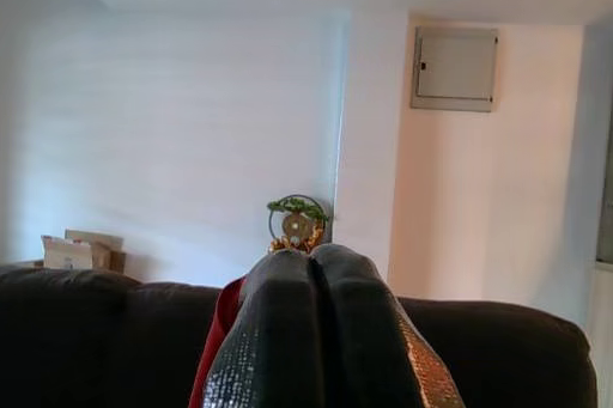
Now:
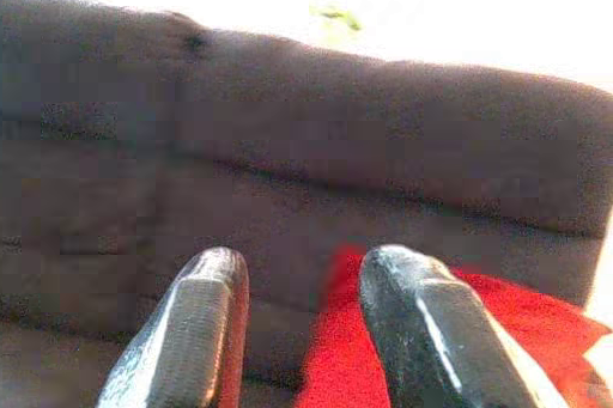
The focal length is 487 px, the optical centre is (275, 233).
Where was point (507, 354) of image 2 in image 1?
on the gripper
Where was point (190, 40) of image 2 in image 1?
[116, 306]
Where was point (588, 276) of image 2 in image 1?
out of view
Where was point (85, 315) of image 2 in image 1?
out of view
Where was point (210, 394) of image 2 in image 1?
on the gripper
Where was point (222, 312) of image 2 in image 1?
on the gripper
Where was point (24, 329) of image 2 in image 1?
out of view
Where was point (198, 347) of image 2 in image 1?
on the gripper
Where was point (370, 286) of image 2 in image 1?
on the gripper
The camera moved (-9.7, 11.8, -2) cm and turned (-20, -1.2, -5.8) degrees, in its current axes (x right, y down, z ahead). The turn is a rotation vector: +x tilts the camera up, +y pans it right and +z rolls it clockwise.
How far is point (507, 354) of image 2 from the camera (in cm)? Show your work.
In image 1: it moves with the camera, so can't triangulate
Estimated depth ≈ 6.0 cm
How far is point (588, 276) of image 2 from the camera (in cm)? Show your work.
In image 1: out of view, so can't triangulate
Estimated depth ≈ 68.5 cm
